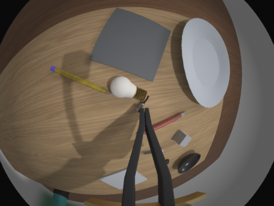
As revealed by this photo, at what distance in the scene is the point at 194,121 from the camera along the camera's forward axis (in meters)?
0.187

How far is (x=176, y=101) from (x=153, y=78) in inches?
2.52

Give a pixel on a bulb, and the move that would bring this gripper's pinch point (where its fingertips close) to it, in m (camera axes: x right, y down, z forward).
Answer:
(127, 89), offset (-0.021, -0.029, -0.025)

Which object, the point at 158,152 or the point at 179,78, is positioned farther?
the point at 179,78

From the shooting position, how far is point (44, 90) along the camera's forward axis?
0.100m

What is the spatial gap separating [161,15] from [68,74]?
182 millimetres

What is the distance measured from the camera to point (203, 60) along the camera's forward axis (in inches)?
5.69

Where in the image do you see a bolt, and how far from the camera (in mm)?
(141, 104), 137 mm

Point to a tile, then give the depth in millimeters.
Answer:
(131, 44), 112 millimeters

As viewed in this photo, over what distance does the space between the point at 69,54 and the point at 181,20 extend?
0.691 feet

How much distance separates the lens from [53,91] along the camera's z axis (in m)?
0.105

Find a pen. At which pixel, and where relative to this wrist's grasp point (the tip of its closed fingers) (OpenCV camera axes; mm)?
[167, 121], offset (43, 20, 23)

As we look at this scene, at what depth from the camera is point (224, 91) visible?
0.542 feet

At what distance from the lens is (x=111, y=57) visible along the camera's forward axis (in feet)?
0.365

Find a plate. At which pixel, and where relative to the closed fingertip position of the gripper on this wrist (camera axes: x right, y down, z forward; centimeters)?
(205, 61), offset (13.6, -10.1, 1.4)

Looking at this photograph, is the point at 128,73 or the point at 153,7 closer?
the point at 128,73

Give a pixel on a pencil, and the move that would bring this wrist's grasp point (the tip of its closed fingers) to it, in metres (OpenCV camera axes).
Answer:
(80, 80), offset (-0.087, -0.044, -0.025)

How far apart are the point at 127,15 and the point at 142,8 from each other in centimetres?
3.7

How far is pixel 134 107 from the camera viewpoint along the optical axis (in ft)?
0.470

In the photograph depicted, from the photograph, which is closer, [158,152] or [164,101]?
[158,152]

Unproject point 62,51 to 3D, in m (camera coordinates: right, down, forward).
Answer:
(-0.114, -0.078, 0.093)

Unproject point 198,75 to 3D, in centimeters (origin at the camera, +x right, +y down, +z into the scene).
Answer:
(12.4, -5.5, 15.1)

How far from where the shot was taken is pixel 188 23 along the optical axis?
100mm
